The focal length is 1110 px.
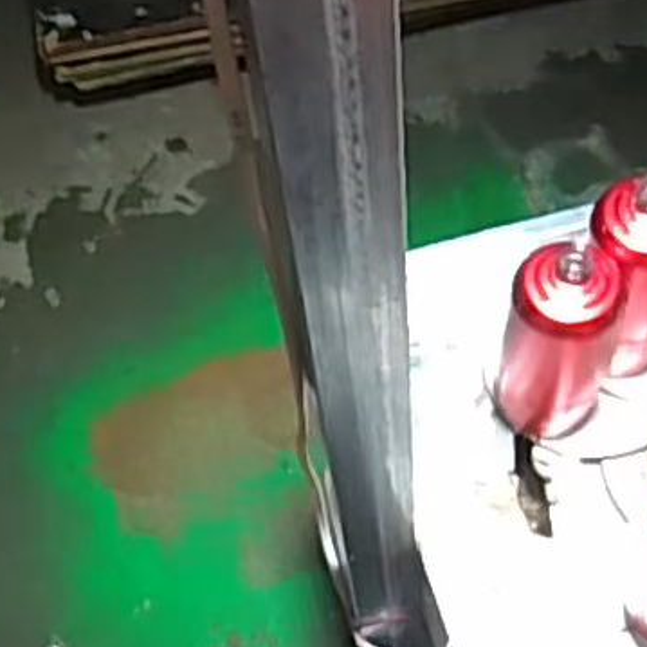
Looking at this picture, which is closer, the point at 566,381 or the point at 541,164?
the point at 566,381

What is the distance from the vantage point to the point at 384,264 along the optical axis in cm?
55.3

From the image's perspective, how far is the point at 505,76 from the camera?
7.304ft

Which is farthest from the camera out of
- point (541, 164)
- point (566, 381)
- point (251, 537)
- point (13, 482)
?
point (541, 164)

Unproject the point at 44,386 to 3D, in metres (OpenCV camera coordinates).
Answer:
(-0.462, 0.107, 1.855)

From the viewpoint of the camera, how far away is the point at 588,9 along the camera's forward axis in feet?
7.095

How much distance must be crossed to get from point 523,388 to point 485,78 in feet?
4.832

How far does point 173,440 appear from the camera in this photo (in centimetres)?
170.5

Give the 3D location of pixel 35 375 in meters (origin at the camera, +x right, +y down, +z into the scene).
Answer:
(-0.478, 0.090, 1.863)

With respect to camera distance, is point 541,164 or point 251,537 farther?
point 541,164

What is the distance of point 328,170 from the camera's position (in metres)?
0.493

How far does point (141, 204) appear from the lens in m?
2.014

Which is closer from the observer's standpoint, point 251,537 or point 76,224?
point 251,537

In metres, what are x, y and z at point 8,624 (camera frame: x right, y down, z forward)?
(-0.497, 0.475, 1.725)

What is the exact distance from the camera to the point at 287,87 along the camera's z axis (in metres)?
0.451

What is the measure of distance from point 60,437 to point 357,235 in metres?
1.381

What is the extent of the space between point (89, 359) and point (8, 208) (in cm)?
36.0

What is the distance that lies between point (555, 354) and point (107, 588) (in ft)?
3.444

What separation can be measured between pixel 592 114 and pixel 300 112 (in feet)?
6.075

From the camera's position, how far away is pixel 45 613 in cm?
173.4

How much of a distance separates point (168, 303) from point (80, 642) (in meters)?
0.589

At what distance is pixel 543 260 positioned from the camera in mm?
794

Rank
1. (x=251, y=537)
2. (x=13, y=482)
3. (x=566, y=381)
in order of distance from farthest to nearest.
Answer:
(x=13, y=482) → (x=251, y=537) → (x=566, y=381)
